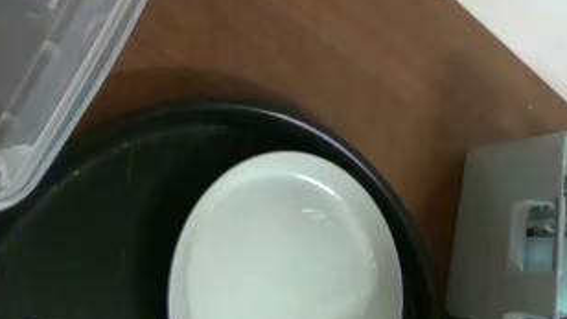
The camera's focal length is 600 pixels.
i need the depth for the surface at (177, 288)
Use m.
0.364 metres from the camera.
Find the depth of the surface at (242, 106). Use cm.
Somewhere near 40.4 centimetres.
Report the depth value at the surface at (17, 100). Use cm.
It's 33.6 centimetres away.
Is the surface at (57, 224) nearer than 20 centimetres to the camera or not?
No
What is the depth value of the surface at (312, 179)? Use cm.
Estimated at 43.5 centimetres.
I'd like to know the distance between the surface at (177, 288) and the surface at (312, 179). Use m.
They're about 0.125 metres apart.
